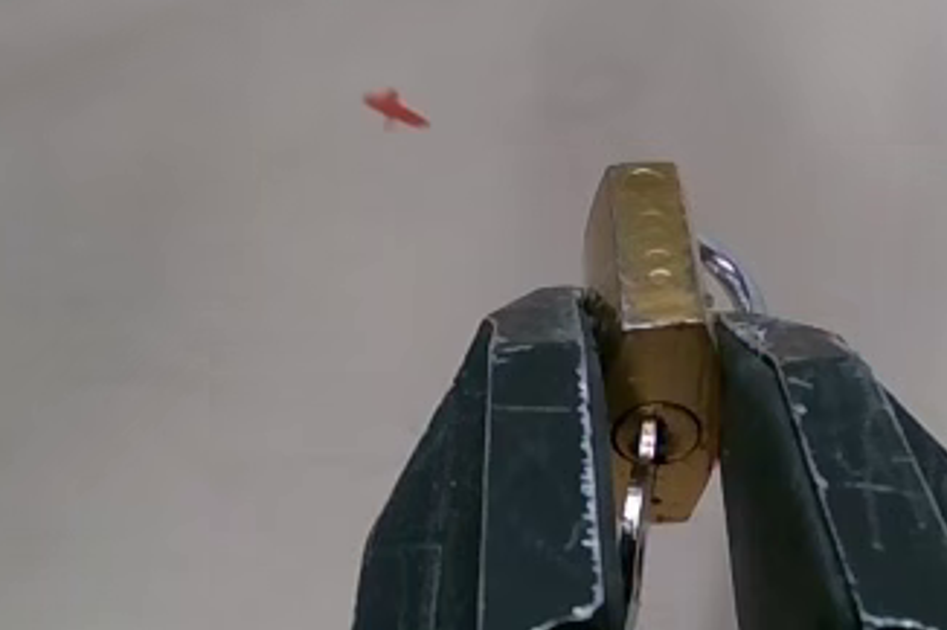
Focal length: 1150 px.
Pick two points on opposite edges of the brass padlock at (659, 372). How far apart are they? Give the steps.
Real size ≈ 3.6 cm
Opposite edges: (630, 162), (681, 522)
Apparent size = √((681 − 630)² + (522 − 162)²) = 364 px
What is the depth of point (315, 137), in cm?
23.5
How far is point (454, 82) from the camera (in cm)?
24.7
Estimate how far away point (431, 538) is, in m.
0.067
